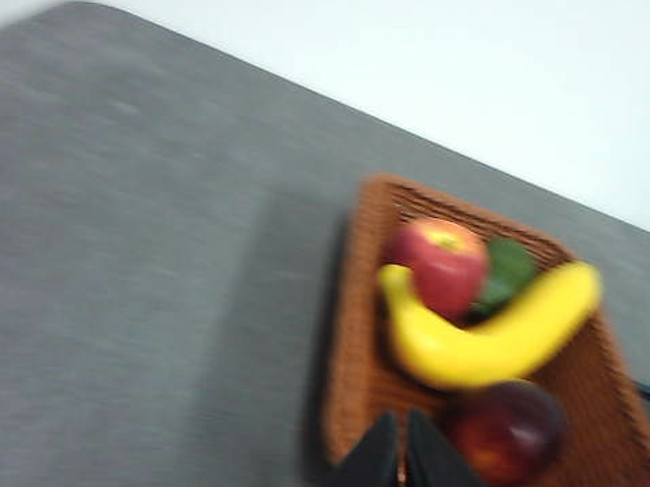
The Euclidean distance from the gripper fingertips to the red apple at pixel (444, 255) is 27.1 centimetres.
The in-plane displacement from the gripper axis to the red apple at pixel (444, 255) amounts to 2.6 centimetres to the right and 5.1 centimetres down.
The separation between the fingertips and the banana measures 23.6 centimetres.
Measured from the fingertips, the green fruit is 33.8 centimetres away.
